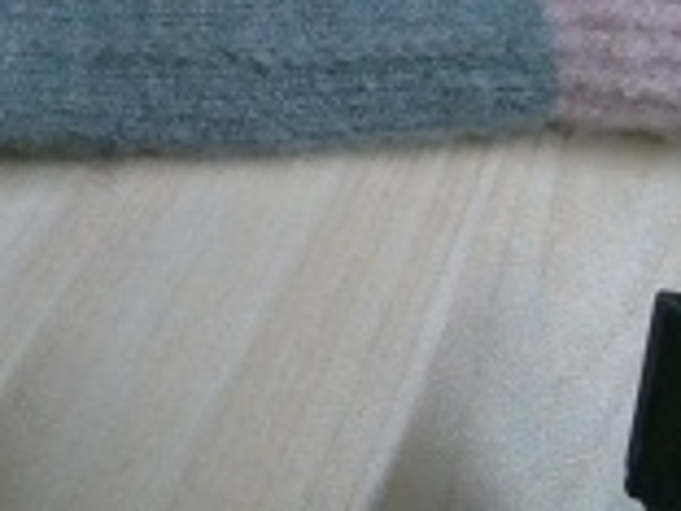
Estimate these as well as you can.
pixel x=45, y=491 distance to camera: 10.8 cm
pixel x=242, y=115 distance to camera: 13.4 cm
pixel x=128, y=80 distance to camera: 13.0 cm
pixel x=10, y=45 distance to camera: 12.7 cm
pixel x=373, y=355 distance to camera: 12.6 cm
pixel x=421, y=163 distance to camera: 14.0 cm
